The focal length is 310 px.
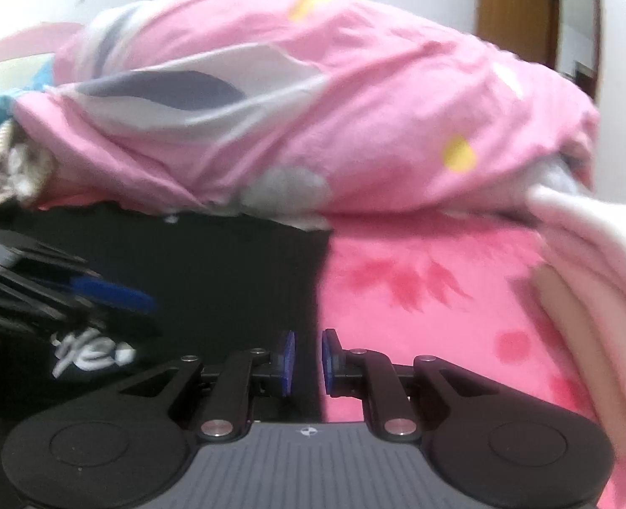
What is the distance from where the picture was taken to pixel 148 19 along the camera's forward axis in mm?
290

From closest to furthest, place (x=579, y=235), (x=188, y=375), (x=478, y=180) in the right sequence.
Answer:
(x=188, y=375), (x=579, y=235), (x=478, y=180)

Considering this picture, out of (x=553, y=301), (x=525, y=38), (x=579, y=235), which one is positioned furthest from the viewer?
(x=525, y=38)

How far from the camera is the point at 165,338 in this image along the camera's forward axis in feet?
0.605

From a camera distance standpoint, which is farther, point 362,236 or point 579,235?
point 362,236

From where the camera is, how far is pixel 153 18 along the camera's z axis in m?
0.290

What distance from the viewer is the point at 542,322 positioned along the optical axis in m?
0.240

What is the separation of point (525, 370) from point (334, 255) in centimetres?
20.6

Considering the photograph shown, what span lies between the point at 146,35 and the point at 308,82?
23.9 centimetres

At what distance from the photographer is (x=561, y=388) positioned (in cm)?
17.0

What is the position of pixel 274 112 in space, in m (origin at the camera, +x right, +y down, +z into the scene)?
(-0.039, -0.144, 0.297)

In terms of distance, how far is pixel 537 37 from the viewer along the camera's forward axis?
3.971ft

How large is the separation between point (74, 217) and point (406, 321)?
407 millimetres

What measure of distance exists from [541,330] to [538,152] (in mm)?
292

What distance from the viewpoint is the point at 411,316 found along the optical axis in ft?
0.791

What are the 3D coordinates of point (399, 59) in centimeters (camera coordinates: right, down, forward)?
(10.2, -23.2, 31.2)

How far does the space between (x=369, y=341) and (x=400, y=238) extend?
0.170m

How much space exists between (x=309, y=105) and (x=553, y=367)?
13.22 inches

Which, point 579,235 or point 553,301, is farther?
point 553,301

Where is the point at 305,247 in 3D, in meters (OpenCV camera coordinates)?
(-0.007, -0.007, 0.302)

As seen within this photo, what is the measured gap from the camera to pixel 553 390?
0.559 feet

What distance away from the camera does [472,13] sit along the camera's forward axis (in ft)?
4.252

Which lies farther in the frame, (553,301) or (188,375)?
(553,301)
